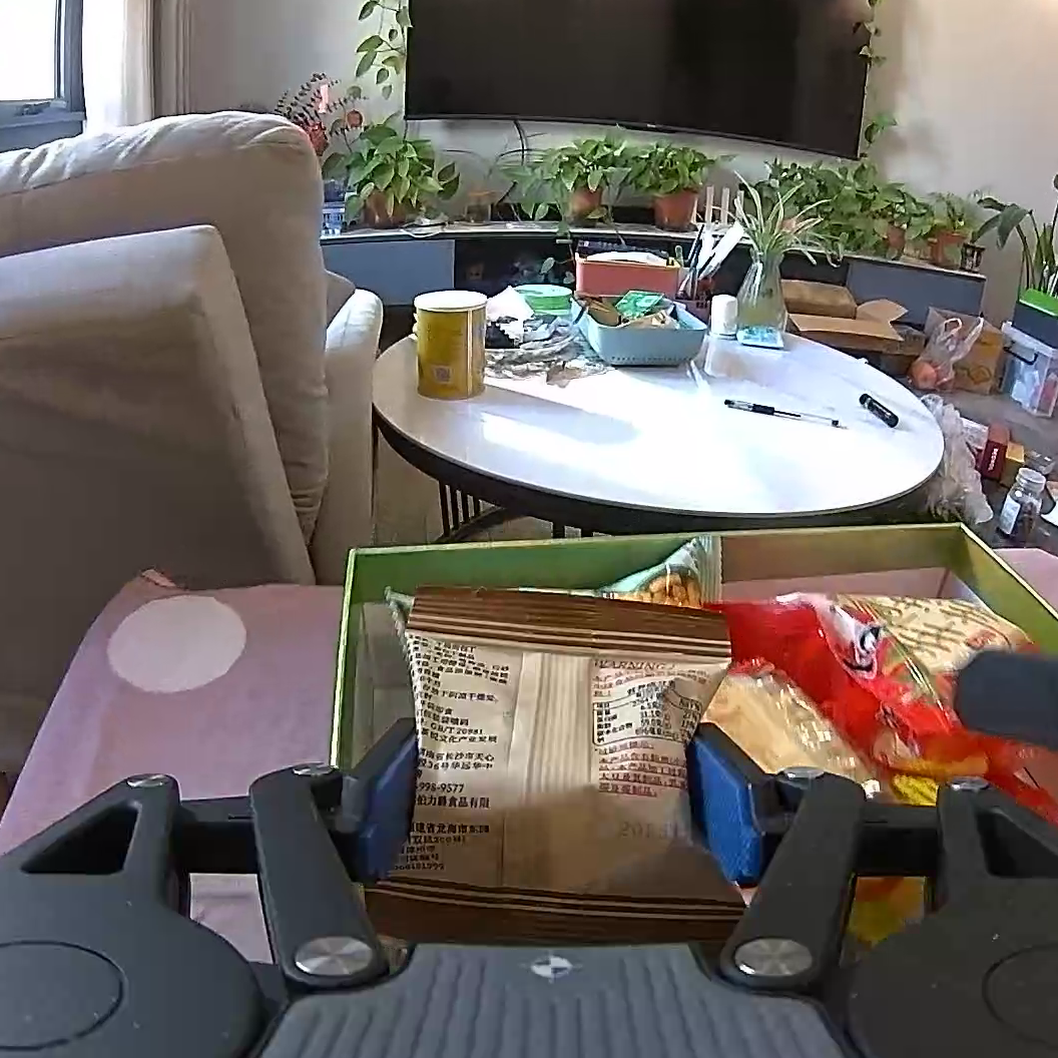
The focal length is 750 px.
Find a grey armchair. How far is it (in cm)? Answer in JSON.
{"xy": [29, 374], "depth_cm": 32.0}
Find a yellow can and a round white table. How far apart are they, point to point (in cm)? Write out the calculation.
Yellow can: pixel (450, 344), depth: about 84.0 cm
Round white table: pixel (652, 444), depth: about 78.4 cm
Offset in the image plane: about 25.8 cm
Depth offset = 84.0 - 78.4 = 5.6 cm
Total distance = sqrt(offset in the image plane^2 + depth offset^2) = sqrt(25.8^2 + 5.6^2) = 26.4 cm
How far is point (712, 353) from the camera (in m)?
1.06
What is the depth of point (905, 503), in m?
0.74
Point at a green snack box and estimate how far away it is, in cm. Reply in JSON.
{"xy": [510, 559], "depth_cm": 27.5}
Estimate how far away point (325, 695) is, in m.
0.30
